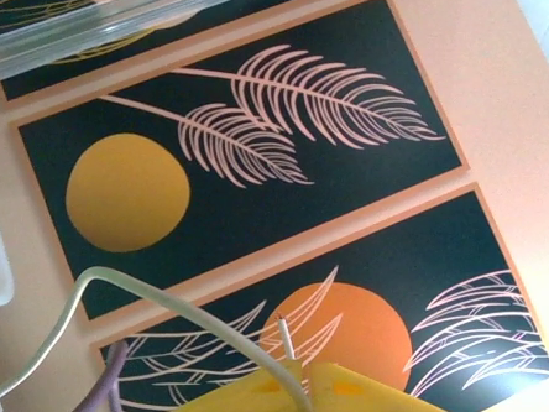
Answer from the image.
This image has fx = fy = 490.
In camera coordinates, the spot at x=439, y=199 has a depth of 75 centimetres.
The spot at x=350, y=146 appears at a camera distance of 76 centimetres.
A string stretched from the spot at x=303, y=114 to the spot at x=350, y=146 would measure 9 centimetres.
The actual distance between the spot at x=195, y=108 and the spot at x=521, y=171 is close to 52 centimetres.
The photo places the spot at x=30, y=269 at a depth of 70 centimetres.
